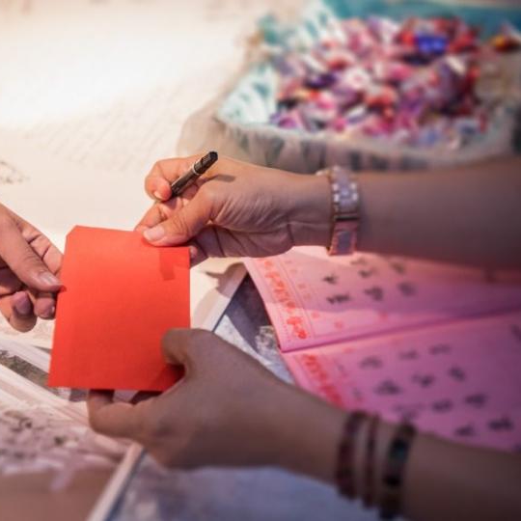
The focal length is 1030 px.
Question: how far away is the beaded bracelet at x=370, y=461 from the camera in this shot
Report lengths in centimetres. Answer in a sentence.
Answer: From the lens, the beaded bracelet at x=370, y=461 is about 58.1 centimetres away.

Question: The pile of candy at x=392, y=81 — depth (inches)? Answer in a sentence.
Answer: Looking through the camera, the pile of candy at x=392, y=81 is about 38.8 inches away.

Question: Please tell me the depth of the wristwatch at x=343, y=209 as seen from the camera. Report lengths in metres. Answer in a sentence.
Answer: From the viewpoint of this photo, the wristwatch at x=343, y=209 is 0.695 metres away.

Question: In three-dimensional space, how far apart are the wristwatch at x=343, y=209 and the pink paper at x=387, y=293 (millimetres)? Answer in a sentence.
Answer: As the crow flies, the wristwatch at x=343, y=209 to the pink paper at x=387, y=293 is 63 millimetres.

